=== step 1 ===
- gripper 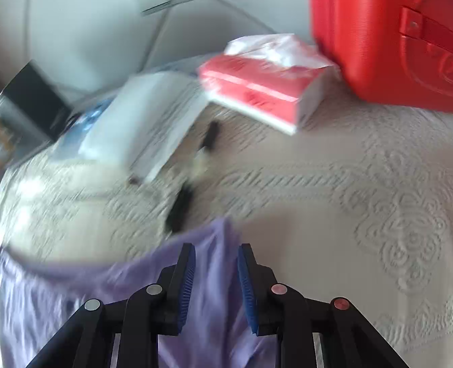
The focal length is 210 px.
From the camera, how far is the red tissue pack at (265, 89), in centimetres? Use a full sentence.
The range from the camera to the red tissue pack at (265, 89) is 16.9 centimeters.

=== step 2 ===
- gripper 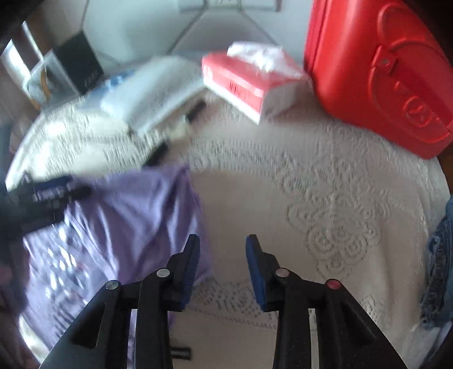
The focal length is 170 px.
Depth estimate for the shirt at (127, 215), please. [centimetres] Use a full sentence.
Measured from the camera, the shirt at (127, 215) is 15.9 centimeters away.

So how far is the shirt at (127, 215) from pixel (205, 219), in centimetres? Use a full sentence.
Measured in 3D, the distance from the shirt at (127, 215) to pixel (205, 219) is 8.1 centimeters.

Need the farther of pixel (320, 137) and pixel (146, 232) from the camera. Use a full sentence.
Between pixel (320, 137) and pixel (146, 232), the more distant from the lens is pixel (320, 137).

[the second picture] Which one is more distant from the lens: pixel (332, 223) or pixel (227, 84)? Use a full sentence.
Depth comparison of pixel (332, 223) and pixel (227, 84): the farther is pixel (227, 84).

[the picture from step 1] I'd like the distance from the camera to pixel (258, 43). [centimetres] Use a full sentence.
The image puts pixel (258, 43) at a depth of 18.3 centimeters.

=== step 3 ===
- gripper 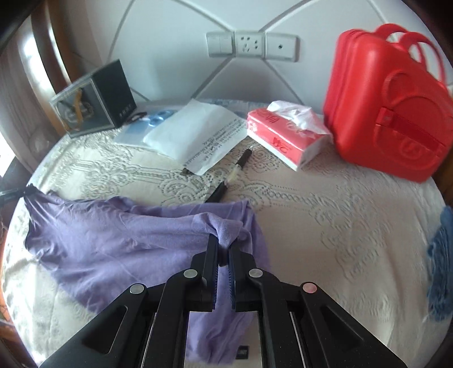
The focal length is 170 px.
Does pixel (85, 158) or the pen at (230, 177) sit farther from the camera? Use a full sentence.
Of pixel (85, 158) and the pen at (230, 177), the one sitting further away is pixel (85, 158).

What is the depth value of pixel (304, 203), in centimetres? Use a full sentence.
The distance from the camera to pixel (304, 203) is 22.8 centimeters.

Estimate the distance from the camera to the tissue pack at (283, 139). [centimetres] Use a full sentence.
The tissue pack at (283, 139) is at a depth of 23.7 centimeters.

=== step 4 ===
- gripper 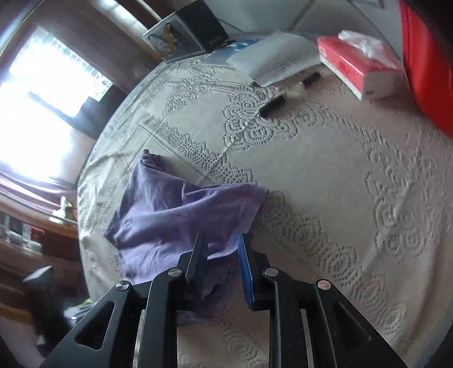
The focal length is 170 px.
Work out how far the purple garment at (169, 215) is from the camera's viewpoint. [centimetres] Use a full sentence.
From the viewpoint of this photo, the purple garment at (169, 215) is 19.0 centimeters away.

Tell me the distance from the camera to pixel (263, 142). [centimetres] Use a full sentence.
Pixel (263, 142) has a depth from the camera of 20.7 centimeters.

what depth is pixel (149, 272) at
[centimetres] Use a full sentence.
The range from the camera to pixel (149, 272) is 18.7 centimeters.

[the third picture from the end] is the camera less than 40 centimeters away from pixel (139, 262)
yes

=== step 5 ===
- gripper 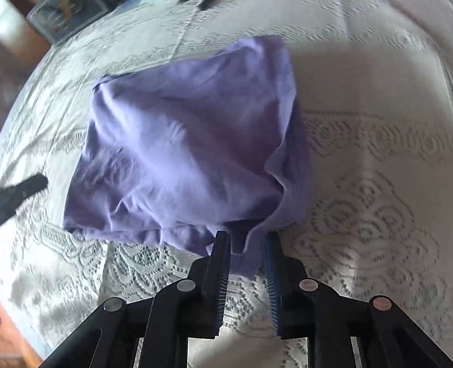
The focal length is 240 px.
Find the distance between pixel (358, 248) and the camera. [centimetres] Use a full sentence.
From the lens, pixel (358, 248) is about 14.3 centimeters away.

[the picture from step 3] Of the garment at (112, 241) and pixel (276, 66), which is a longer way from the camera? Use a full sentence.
Looking at the garment at (112, 241) and pixel (276, 66), the one further back is pixel (276, 66).

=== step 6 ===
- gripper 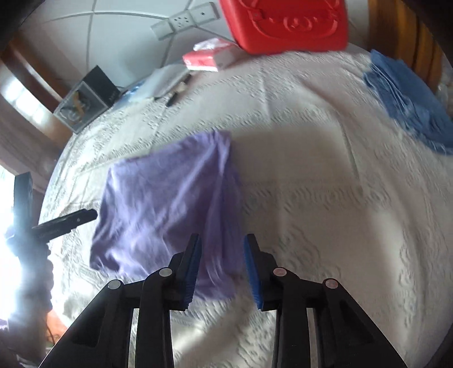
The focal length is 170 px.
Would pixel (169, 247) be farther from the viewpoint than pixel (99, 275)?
no

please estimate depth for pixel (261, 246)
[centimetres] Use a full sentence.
The camera sees pixel (261, 246) at a depth of 17.6 centimeters.

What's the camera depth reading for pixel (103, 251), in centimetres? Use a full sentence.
The depth at pixel (103, 251) is 23.7 centimeters.

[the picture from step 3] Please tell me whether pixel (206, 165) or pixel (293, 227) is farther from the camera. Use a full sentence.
Out of pixel (206, 165) and pixel (293, 227), the one further from the camera is pixel (206, 165).

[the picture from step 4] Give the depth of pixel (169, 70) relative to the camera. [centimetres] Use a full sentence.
The range from the camera to pixel (169, 70) is 49.4 centimeters.

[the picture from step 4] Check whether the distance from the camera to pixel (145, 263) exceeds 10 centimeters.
yes

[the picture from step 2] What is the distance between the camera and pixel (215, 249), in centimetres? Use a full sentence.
The z-distance from the camera to pixel (215, 249) is 15.1 centimeters.

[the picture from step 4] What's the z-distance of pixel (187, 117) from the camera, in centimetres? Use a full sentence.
The distance between the lens and pixel (187, 117) is 30.9 centimeters.

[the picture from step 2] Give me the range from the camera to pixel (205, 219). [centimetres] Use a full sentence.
The z-distance from the camera to pixel (205, 219) is 16.2 centimeters.

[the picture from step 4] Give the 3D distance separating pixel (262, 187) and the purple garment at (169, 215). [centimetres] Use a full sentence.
The distance separating pixel (262, 187) and the purple garment at (169, 215) is roughly 10.6 centimeters.

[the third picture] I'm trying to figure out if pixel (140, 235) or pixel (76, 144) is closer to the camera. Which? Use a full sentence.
Between pixel (140, 235) and pixel (76, 144), the one more in the foreground is pixel (140, 235).

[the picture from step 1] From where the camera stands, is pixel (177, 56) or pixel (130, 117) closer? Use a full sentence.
Out of pixel (177, 56) and pixel (130, 117), closest to the camera is pixel (130, 117).

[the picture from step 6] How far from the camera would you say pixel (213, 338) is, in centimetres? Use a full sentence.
The distance between the camera and pixel (213, 338) comes out to 14.6 centimeters.

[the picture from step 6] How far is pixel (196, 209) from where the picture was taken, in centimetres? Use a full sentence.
The depth of pixel (196, 209) is 18.4 centimeters.

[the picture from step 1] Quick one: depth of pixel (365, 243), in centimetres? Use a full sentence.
The distance from the camera to pixel (365, 243) is 13.6 centimeters.

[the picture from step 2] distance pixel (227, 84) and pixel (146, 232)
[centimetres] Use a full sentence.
The direct distance between pixel (227, 84) and pixel (146, 232) works out to 19.1 centimeters.

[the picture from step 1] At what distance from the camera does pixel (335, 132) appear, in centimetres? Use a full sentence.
The distance between the lens and pixel (335, 132) is 18.8 centimeters.

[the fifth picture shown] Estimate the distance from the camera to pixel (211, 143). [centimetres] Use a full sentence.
Measured from the camera, pixel (211, 143) is 17.1 centimeters away.

